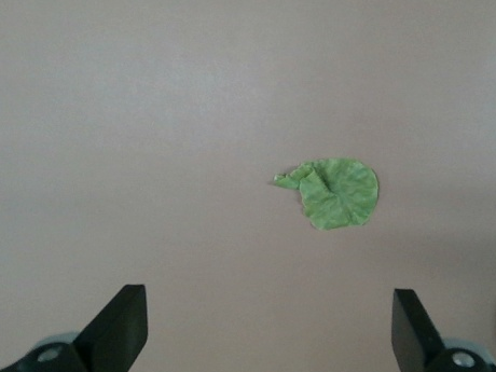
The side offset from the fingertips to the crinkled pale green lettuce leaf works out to 70 mm right.
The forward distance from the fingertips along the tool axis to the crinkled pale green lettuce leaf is 443 mm.
